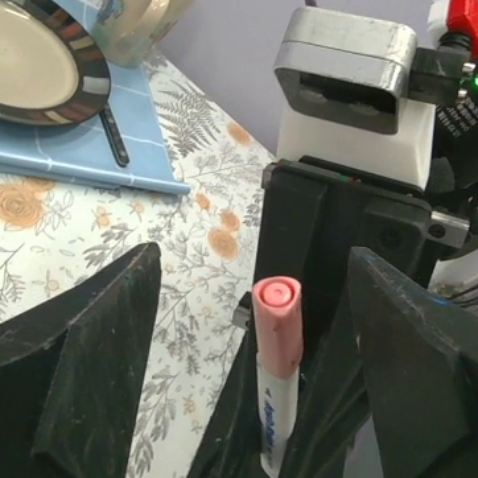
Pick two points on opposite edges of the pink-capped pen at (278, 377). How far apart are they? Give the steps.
Actual size ≈ 1.2 cm
Edge pixels: (257, 379), (297, 377)
Size in pixels = √((297 - 257)² + (379 - 377)²) = 40 px
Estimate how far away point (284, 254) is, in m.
0.190
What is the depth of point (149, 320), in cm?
14.3
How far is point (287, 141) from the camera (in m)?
0.207
